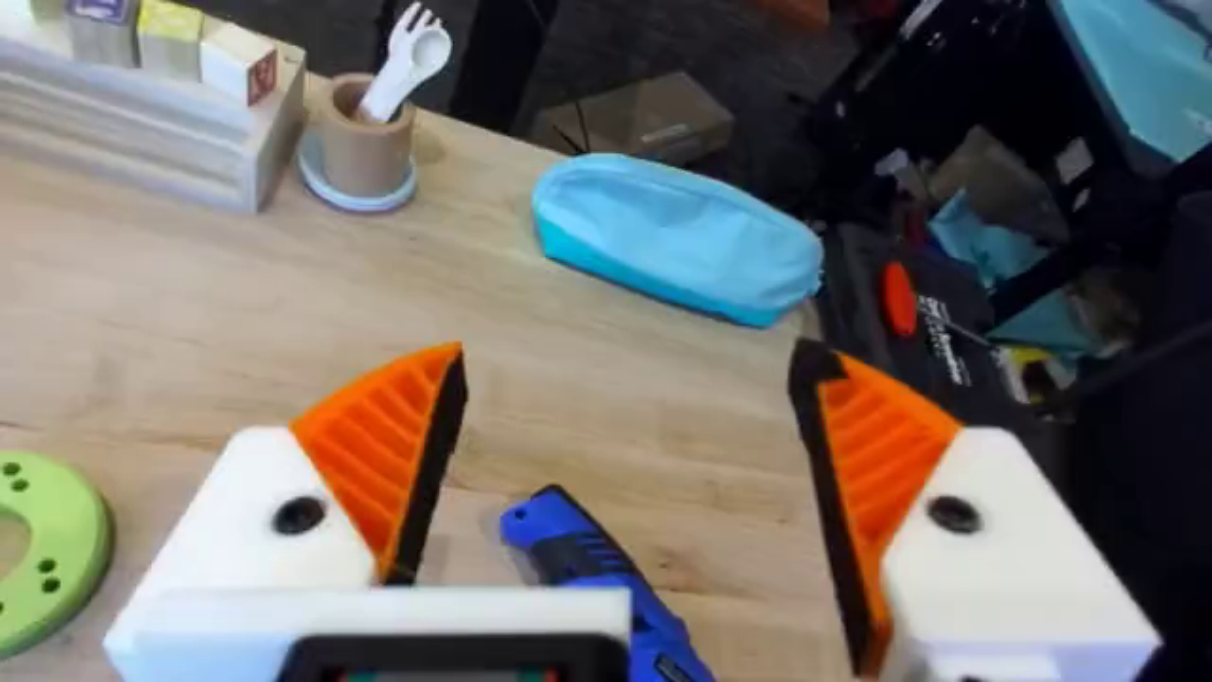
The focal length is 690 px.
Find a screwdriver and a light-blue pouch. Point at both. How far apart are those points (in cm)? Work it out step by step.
Screwdriver: at (591, 565), depth ≈ 37.4 cm
Light-blue pouch: at (677, 235), depth ≈ 52.4 cm
Difference across the image ≈ 20.8 cm
Depth difference = 52.4 − 37.4 = 15.0 cm
Straight-line distance = √(difference across the image² + depth difference²) = √(20.8² + 15.0²) = 25.6 cm
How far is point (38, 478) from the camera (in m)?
0.312
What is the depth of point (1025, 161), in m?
2.259
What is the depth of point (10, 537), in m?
0.309
